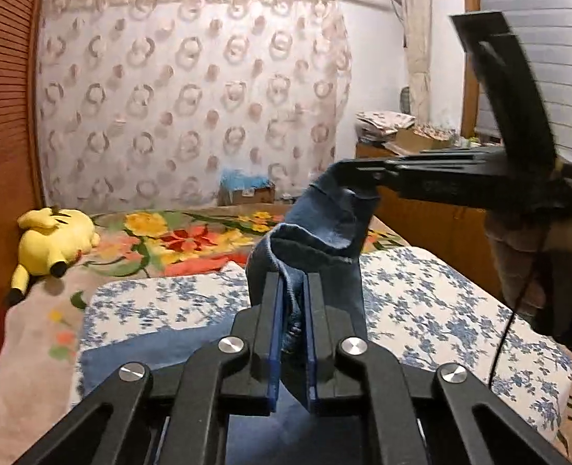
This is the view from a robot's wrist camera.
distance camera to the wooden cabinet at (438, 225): 166.3 cm
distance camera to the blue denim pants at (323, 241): 16.0 cm
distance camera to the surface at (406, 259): 61.7 cm
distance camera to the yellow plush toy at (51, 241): 79.3 cm
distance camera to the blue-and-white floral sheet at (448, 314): 45.1 cm
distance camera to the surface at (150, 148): 190.9 cm
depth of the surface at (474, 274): 144.4 cm
